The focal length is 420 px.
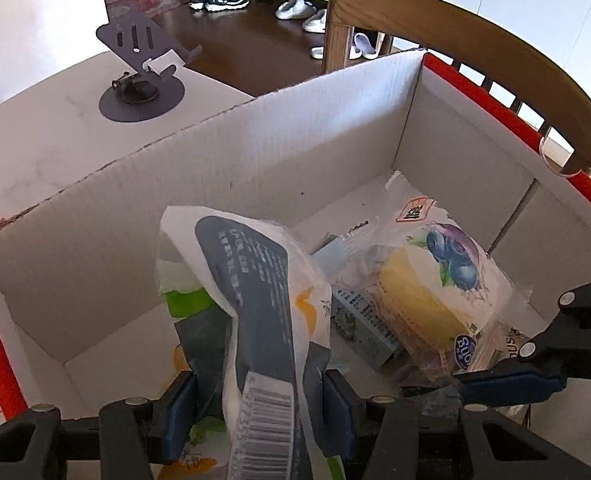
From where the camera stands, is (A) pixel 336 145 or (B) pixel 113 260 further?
(A) pixel 336 145

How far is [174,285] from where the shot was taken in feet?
0.378

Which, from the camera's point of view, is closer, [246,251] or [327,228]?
[246,251]

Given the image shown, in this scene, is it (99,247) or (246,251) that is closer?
(246,251)

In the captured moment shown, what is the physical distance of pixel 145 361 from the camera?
0.222m

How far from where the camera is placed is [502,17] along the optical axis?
139.0 cm

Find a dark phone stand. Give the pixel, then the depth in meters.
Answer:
(141,71), 0.314 meters

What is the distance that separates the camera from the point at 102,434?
75 mm

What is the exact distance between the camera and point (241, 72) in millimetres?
1768

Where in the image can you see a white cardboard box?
[172, 197]

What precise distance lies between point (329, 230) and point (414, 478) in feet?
0.754

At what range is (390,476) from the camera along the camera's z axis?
6.5 centimetres

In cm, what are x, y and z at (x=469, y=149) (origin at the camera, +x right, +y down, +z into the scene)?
(11.2, -6.0, 25.4)

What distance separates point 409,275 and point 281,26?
2229mm

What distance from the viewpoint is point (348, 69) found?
0.710 feet

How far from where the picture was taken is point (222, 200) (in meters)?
0.222

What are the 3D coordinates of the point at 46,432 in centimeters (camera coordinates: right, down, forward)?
(-5.2, 4.0, 7.2)

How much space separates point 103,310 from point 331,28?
21.77 inches

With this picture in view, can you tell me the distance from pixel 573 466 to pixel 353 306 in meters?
0.159
